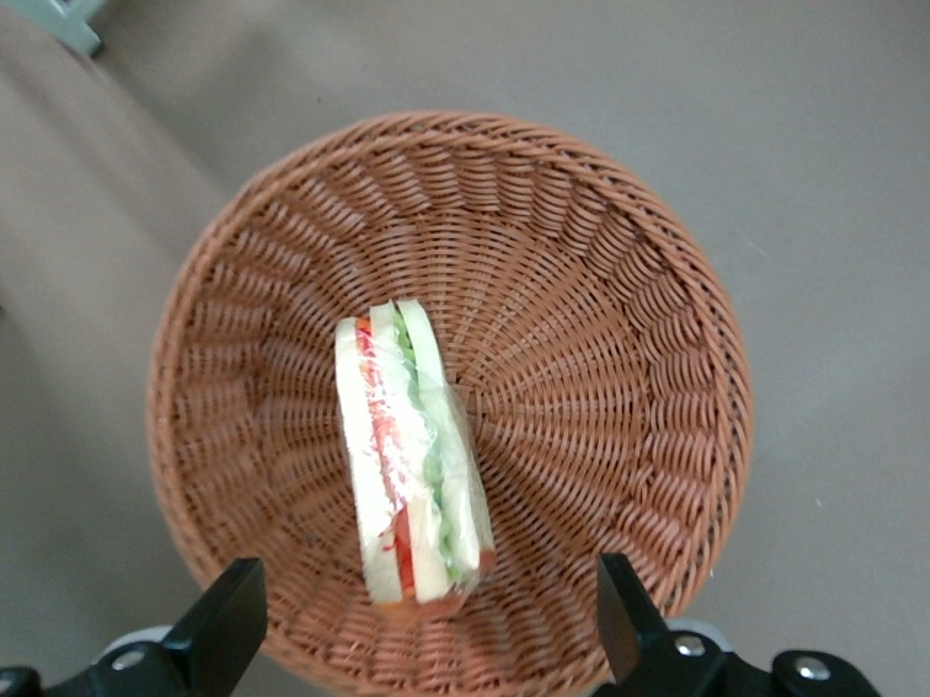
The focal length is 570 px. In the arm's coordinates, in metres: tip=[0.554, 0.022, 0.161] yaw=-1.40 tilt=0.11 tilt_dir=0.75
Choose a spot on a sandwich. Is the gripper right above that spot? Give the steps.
Sandwich: at (409, 453)
Spot straight below the gripper: (448, 476)
Gap right in the image: about -0.017 m
Gap up in the image: about 0.008 m
Image right, in the arm's axes = (cos(yaw), sin(yaw)) = (cos(-1.40), sin(-1.40)) = (0.170, -0.985)
Image up, in the arm's axes = (-sin(yaw), cos(yaw)) = (0.985, 0.170)
Move = gap right * image right + gap up * image up = -0.017 * (0.170, -0.985) + 0.008 * (0.985, 0.170) = (0.005, 0.018) m
Goal = tip + move = (0.554, 0.022) + (0.005, 0.018) = (0.559, 0.040) m
Distance to move = sqrt(0.005^2 + 0.018^2) = 0.019 m
Lined up (within 0.02 m)? 0.019 < 0.02, so yes
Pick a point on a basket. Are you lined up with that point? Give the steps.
Basket: at (581, 291)
Spot straight below the gripper: (448, 476)
Gap right in the image: about 0.065 m
Gap up in the image: about 0.077 m
Image right, in the arm's axes = (cos(yaw), sin(yaw)) = (cos(-1.40), sin(-1.40)) = (0.170, -0.985)
Image up, in the arm's axes = (-sin(yaw), cos(yaw)) = (0.985, 0.170)
Move = gap right * image right + gap up * image up = 0.065 * (0.170, -0.985) + 0.077 * (0.985, 0.170) = (0.087, -0.051) m
Goal = tip + move = (0.554, 0.022) + (0.087, -0.051) = (0.641, -0.029) m
Distance to move = sqrt(0.087^2 + (-0.051)^2) = 0.101 m
Lined up (within 0.02 m)? 0.101 >= 0.02, so no
